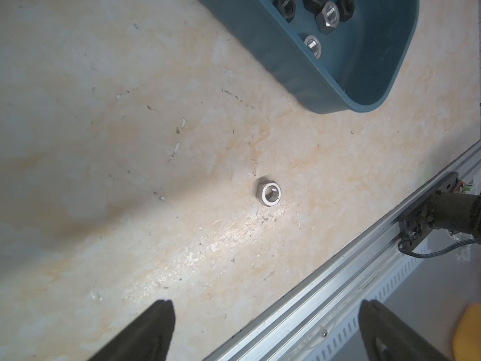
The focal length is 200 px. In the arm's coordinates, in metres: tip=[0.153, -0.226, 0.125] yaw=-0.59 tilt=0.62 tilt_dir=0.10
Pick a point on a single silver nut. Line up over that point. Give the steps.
Single silver nut: at (269, 193)
Spot straight below the gripper: (203, 237)
Offset right in the picture ~ 0.071 m
Offset up in the picture ~ 0.036 m
Picture right, in the arm's axes = (cos(yaw), sin(yaw)) = (cos(-0.59), sin(-0.59)) = (0.831, -0.556)
Picture up, in the arm's axes = (-sin(yaw), cos(yaw)) = (0.556, 0.831)
Move = offset right * picture right + offset up * picture up = 0.071 * (0.831, -0.556) + 0.036 * (0.556, 0.831) = (0.079, -0.010) m
Target = tip + move = (0.153, -0.226) + (0.079, -0.010) = (0.232, -0.236) m
Length of the move = sqrt(0.079**2 + (-0.010)**2) = 0.080 m
Lined up before moving (within 0.02 m)? 0.080 >= 0.02, so no
